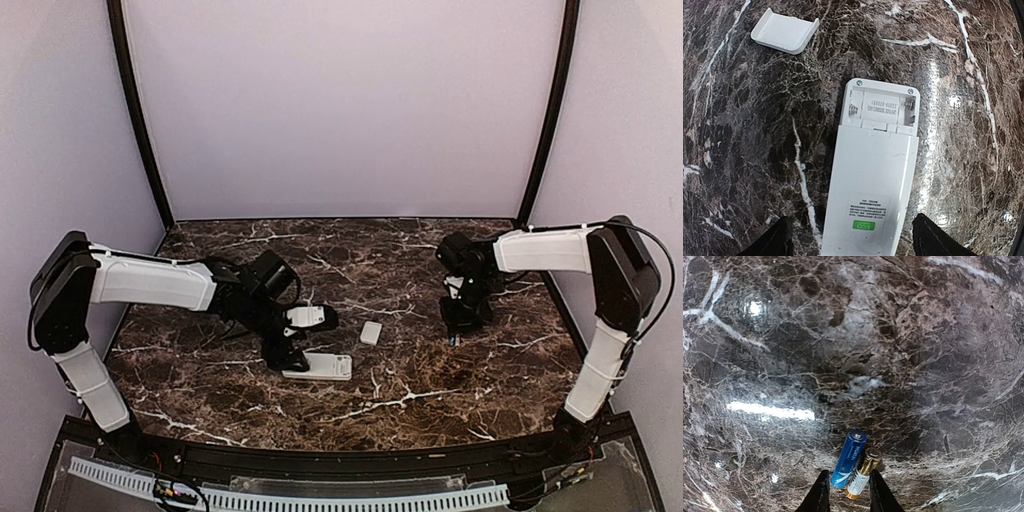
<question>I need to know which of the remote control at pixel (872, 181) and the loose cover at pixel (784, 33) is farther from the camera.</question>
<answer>The loose cover</answer>
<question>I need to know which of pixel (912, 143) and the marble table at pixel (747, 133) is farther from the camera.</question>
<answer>The marble table at pixel (747, 133)</answer>
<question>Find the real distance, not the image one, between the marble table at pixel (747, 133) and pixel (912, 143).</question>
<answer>12.9 cm</answer>
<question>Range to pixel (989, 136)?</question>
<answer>12.9 cm</answer>
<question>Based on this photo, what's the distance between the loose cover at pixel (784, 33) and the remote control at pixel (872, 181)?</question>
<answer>14.1 cm</answer>
